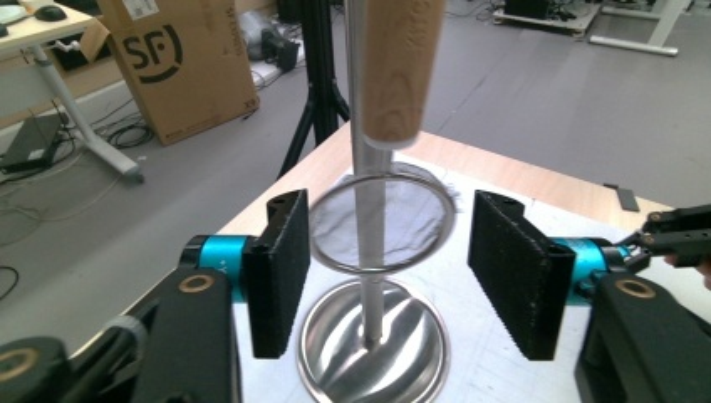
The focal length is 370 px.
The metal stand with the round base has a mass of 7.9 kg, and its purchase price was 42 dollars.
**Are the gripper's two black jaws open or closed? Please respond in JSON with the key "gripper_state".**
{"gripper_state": "open"}

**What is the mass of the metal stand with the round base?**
7.9 kg

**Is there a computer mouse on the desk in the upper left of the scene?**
Yes, there is.

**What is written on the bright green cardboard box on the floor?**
The box is brown, not green; it reads "SF".

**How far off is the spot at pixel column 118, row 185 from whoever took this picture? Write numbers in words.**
Five feet

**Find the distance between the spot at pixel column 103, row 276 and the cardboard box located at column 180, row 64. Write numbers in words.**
Three feet

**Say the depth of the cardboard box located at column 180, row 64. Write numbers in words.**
Five feet

